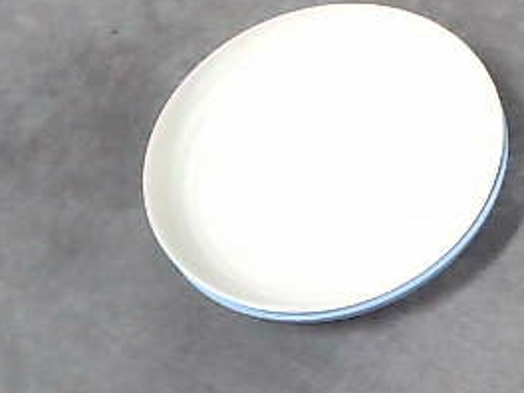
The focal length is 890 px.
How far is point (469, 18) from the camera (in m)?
0.558
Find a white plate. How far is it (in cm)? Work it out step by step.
Location: (328, 155)
Edge pixels: (160, 245), (490, 80)
Size in the image = √((490 − 160)² + (245 − 80)²) = 369 px
Real size ≈ 19.9 cm
Depth = focal length × real size / size in the image = 890 × 19.9 / 369 = 48.0 cm
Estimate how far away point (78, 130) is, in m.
0.588
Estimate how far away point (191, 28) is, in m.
0.614
